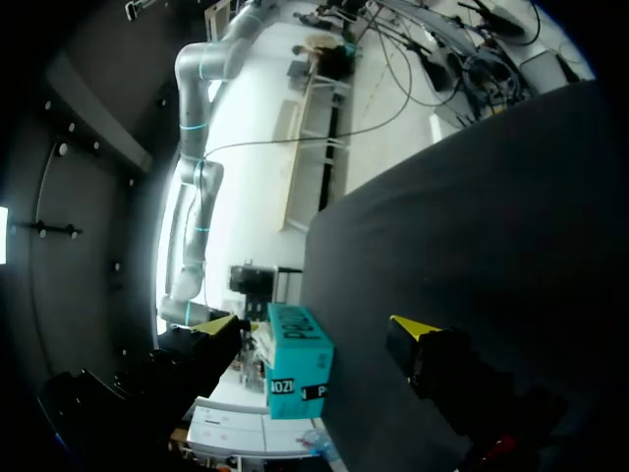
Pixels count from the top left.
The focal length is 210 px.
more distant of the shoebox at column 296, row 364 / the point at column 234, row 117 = point at column 234, row 117
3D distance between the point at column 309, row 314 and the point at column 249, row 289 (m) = 2.2
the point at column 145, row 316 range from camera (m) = 2.3
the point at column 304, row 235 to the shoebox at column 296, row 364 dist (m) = 2.8
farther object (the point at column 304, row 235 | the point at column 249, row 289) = point at column 304, row 235
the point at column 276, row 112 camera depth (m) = 3.3
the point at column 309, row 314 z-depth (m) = 0.8
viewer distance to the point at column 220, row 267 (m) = 2.9
